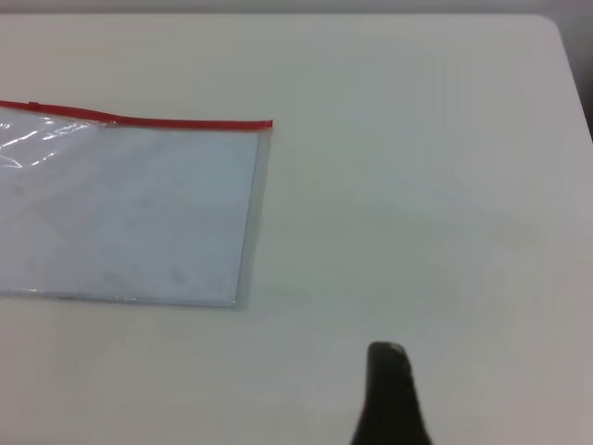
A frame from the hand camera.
Work out which of the bag seen at column 130, row 212 and the point at column 352, row 419 is closer to the camera.
A) the point at column 352, row 419
B) the bag seen at column 130, row 212
A

Work out which of the point at column 232, row 40 and the point at column 64, row 163 is closer to the camera.
A) the point at column 64, row 163
B) the point at column 232, row 40
A

Work out which of the point at column 15, row 393 and the point at column 24, row 113 is closer to the camera.
A) the point at column 24, row 113
B) the point at column 15, row 393
B

Could you estimate how far the point at column 391, row 162 is from the camera?
A) 61.9 cm
B) 123.8 cm
A

For the log: distance between the point at column 391, row 162 and the bag seen at column 130, row 212?
A) 77.6 cm
B) 47.1 cm
C) 28.6 cm
D) 17.4 cm
C

What depth does the camera see the point at column 150, row 103 at?
A) 40.7 cm
B) 114.1 cm
C) 68.2 cm
C

